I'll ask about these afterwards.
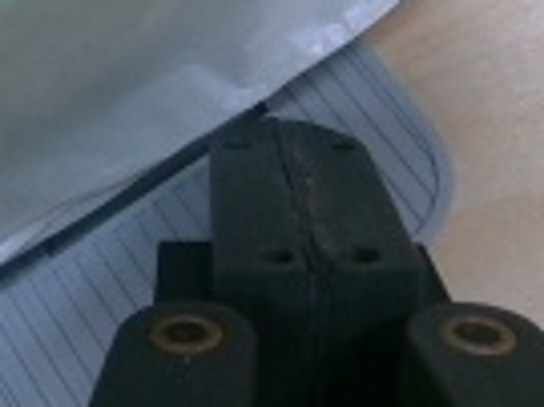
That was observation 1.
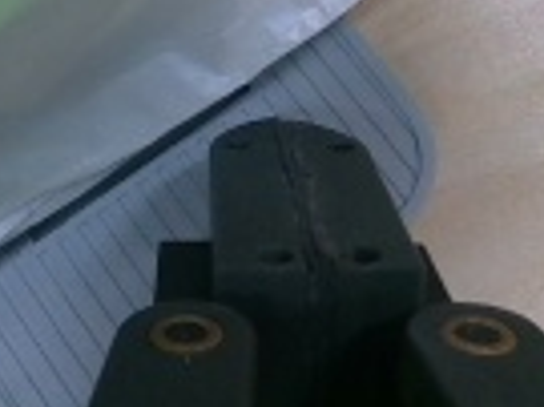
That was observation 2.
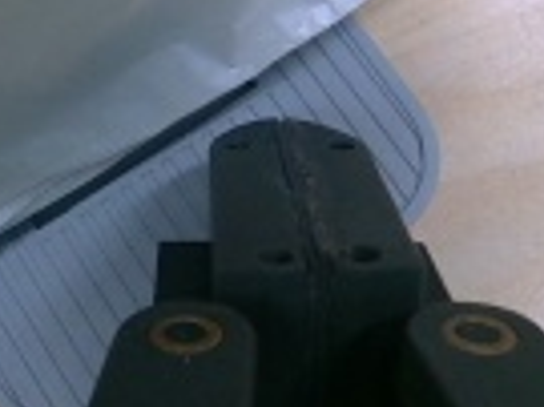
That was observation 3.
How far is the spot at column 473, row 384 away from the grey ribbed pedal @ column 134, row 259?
58 mm
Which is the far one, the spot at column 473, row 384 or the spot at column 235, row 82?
The spot at column 235, row 82
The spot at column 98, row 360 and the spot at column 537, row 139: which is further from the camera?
The spot at column 537, row 139
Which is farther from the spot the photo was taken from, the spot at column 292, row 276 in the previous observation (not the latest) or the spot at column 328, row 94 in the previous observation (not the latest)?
The spot at column 328, row 94 in the previous observation (not the latest)
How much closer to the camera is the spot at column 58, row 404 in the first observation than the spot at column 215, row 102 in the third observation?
21 mm
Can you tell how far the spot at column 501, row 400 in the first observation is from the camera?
67 mm
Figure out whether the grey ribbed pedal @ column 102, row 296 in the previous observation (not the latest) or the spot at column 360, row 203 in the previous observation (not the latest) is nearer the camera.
The spot at column 360, row 203 in the previous observation (not the latest)
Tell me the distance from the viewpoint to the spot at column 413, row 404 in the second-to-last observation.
74 mm
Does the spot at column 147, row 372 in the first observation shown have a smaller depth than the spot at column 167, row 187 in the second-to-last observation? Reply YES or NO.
YES
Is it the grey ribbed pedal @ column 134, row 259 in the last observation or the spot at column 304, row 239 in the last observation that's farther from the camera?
The grey ribbed pedal @ column 134, row 259 in the last observation
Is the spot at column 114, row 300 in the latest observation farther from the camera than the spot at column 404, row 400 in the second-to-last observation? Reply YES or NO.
YES
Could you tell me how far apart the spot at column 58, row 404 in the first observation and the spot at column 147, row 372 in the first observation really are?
45 mm
